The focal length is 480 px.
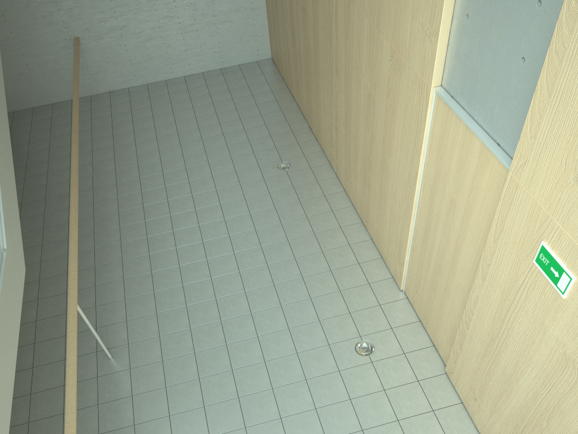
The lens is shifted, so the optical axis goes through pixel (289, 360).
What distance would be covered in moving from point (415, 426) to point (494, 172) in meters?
2.08

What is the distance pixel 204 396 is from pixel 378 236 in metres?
2.57

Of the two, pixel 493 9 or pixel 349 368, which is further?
pixel 349 368

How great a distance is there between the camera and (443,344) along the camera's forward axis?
434cm

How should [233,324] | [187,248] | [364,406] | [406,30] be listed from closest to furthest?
[406,30] → [364,406] → [233,324] → [187,248]

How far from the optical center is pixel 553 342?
274 cm

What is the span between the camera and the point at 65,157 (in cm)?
707

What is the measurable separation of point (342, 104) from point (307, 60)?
145 centimetres

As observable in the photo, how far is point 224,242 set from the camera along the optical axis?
5.68 m

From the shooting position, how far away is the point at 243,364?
15.2 ft

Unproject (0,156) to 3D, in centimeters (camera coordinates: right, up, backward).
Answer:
(-219, 155, -364)

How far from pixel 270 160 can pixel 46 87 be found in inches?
171

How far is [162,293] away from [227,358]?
4.01 feet

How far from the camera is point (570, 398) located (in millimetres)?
2711

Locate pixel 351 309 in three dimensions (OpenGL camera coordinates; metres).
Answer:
(0.64, 0.52, -4.91)

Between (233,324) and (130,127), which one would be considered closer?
(233,324)

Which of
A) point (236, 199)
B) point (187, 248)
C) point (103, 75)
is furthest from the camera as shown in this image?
point (103, 75)

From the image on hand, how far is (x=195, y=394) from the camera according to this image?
4.47 meters

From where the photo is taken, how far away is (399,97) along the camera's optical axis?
3.86 meters

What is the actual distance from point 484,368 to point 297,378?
1.64m

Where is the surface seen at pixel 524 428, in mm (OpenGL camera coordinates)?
(1612, -465, -3288)

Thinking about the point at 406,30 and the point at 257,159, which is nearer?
the point at 406,30

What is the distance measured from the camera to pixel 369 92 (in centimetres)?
446
